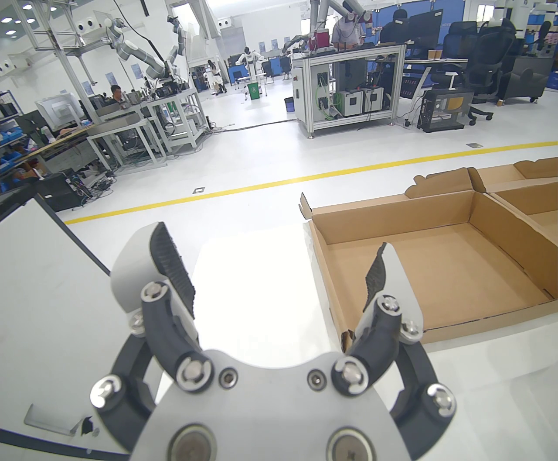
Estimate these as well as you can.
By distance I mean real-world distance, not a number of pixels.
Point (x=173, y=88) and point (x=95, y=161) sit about 1.73 m from each other.
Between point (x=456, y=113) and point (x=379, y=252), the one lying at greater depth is point (x=456, y=113).
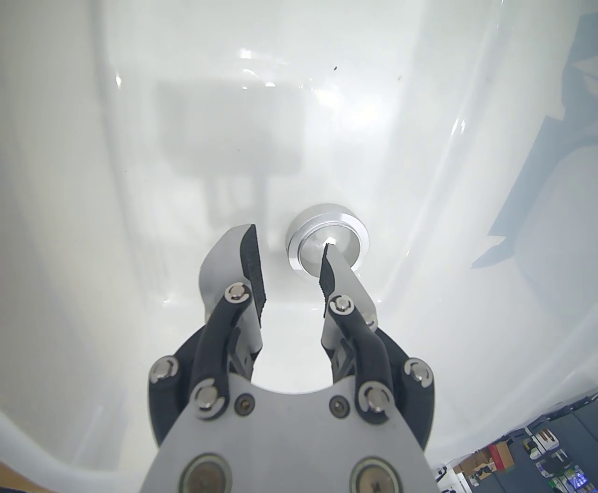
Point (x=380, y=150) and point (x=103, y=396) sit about 0.29 m from each other.
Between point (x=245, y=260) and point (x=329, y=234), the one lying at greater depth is point (x=329, y=234).
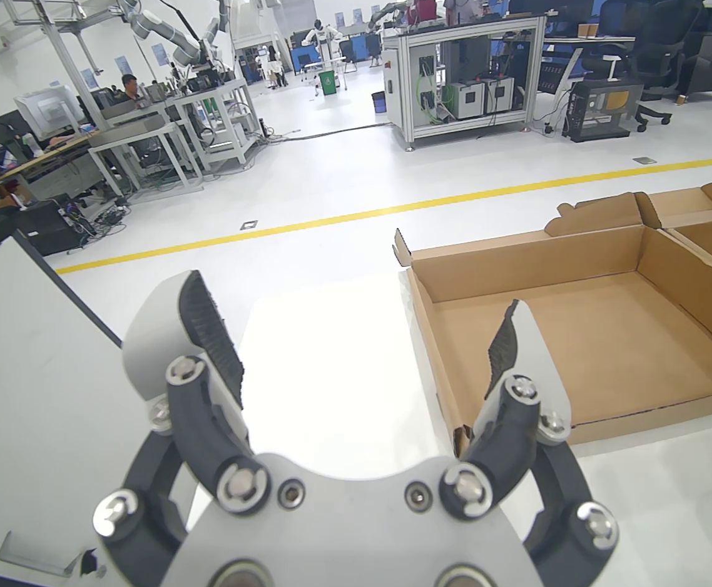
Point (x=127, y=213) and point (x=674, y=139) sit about 4.99 m from each other.
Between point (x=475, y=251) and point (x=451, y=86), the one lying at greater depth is point (x=451, y=86).
